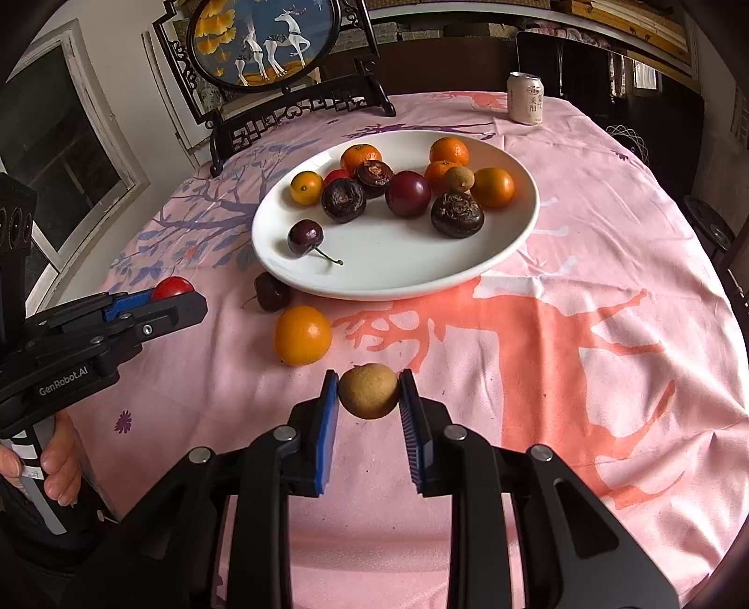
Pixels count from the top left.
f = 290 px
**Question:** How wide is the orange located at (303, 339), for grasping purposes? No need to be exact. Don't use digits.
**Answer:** four centimetres

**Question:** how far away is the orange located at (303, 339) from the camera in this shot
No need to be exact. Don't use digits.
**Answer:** seventeen centimetres

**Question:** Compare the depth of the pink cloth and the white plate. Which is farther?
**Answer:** the white plate

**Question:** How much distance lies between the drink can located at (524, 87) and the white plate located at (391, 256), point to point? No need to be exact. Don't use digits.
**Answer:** thirty-nine centimetres

